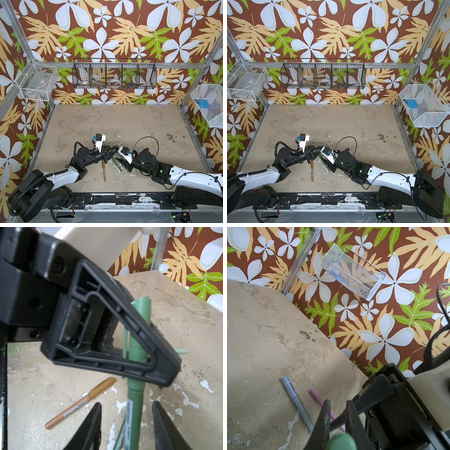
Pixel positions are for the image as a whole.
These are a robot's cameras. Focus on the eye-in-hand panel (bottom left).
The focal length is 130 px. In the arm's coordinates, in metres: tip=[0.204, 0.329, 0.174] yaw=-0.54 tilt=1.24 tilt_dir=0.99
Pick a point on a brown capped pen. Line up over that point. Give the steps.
Brown capped pen: pixel (80, 402)
Where the gripper would land: (124, 409)
Offset right in the picture ≈ -0.066 m
Offset up in the picture ≈ 0.054 m
Picture right, in the arm's axes = (cos(yaw), sin(yaw)) = (cos(-0.54), sin(-0.54)) = (0.858, -0.514)
Picture up, in the arm's axes = (-sin(yaw), cos(yaw)) = (0.514, 0.858)
Move = offset right · picture right + offset up · picture up = -0.066 · (0.858, -0.514) + 0.054 · (0.514, 0.858) = (-0.029, 0.080) m
Goal = tip + move = (0.204, 0.329) + (-0.029, 0.080) = (0.175, 0.409) m
Distance to move = √((-0.029)² + 0.080²) = 0.085 m
Lined up to begin with (within 0.02 m)? 0.085 ≥ 0.02, so no
